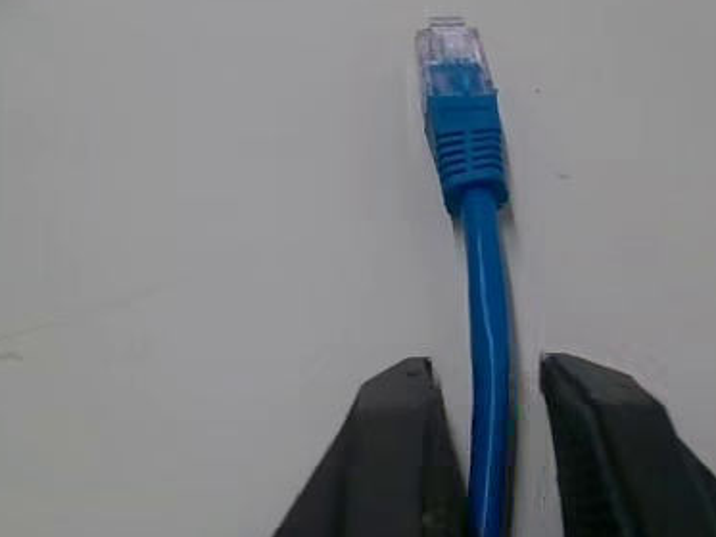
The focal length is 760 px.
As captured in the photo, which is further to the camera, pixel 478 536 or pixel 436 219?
pixel 436 219

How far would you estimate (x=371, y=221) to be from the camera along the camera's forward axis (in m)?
0.12

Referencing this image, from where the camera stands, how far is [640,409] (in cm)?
7.4

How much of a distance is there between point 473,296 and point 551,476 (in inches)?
1.05

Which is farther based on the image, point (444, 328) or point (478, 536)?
point (444, 328)

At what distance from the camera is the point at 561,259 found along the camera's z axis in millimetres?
119

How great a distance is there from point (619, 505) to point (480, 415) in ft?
0.09

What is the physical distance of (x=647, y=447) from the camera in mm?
69

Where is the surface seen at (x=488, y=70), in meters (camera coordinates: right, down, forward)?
(0.023, -0.034, 0.132)

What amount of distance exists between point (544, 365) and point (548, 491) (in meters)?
0.02

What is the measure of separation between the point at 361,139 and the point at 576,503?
79 mm

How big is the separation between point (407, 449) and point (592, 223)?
66mm

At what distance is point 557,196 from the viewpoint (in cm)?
12.6

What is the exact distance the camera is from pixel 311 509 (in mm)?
69

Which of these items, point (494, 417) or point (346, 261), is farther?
point (346, 261)

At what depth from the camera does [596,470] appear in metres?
0.07

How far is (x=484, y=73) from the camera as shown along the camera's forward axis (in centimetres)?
12.9

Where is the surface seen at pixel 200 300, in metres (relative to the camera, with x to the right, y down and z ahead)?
(-0.024, 0.005, 0.117)

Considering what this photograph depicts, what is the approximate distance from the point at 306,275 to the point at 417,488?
0.06m

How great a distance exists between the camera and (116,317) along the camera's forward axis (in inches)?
4.59

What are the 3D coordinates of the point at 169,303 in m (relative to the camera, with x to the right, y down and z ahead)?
(-0.028, 0.006, 0.117)
